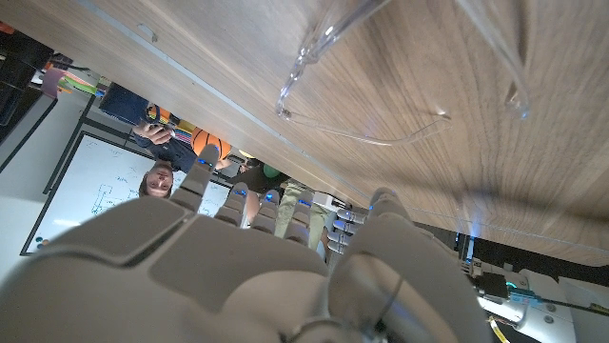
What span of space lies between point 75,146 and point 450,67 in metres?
2.04

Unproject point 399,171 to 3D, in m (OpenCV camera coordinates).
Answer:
(0.158, -0.008, 0.337)

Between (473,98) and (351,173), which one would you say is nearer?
(473,98)

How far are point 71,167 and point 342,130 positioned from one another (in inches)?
76.61

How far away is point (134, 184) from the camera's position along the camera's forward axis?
1.65 meters

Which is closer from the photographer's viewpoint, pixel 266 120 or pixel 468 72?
pixel 468 72

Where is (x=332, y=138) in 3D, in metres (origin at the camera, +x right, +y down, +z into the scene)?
(0.047, -0.051, 0.305)

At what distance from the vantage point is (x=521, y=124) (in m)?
0.16

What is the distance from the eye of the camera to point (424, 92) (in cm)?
16.2

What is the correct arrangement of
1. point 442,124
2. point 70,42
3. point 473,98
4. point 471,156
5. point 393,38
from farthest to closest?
point 70,42, point 471,156, point 442,124, point 473,98, point 393,38

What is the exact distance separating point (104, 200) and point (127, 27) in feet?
6.07

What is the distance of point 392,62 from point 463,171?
19.3 cm

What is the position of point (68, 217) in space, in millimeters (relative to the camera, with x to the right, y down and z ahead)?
(-1573, 258, 1434)

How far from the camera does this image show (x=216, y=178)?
213.5 cm

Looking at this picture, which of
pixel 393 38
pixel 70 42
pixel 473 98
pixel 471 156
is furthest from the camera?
pixel 70 42

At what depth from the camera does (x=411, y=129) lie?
21.5 cm

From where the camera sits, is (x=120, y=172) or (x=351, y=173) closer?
(x=351, y=173)

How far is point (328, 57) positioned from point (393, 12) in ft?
0.18

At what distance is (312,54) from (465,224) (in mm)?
579

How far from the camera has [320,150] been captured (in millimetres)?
370

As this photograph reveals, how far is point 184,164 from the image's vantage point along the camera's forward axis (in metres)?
1.50

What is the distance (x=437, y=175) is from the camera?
0.30m

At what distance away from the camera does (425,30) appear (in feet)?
0.39
